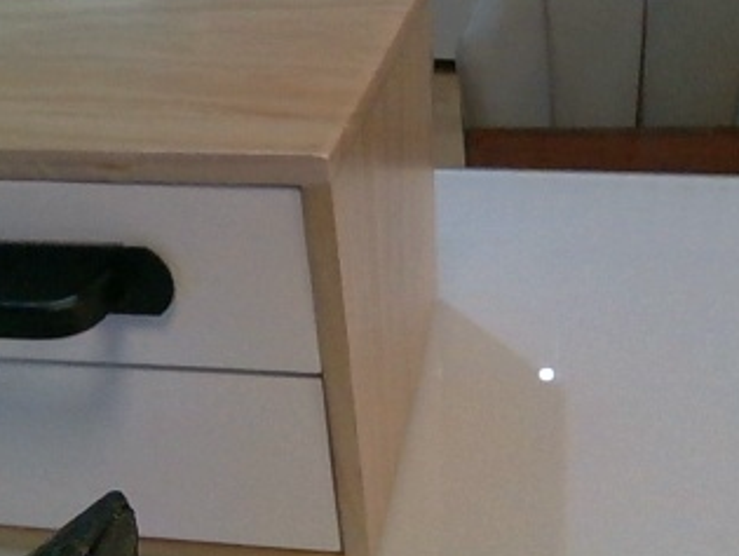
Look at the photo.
Please tell me the depth of the point at <482, 350> as seen from the camera. (in meters) approx. 0.607 m
How much farther than the point at <252, 172> is the point at <163, 521> from the camera? (in meters) approx. 0.099 m
Let me check the distance from the point at <181, 383> to the point at <275, 543>. (in meters) approx. 0.097 m
Quick sanity check: the point at <181, 383> more than 0.5 m out from the camera? (yes/no) no
Less than 1 m between the lens and the point at <275, 543>? (yes/no) yes
Is the distance from the camera to the point at <688, 484> smaller than the distance from the camera to the point at <219, 357>? (yes/no) no
For the log: distance between the point at <252, 172> and the point at <163, 521>? (in meters) approx. 0.186 m
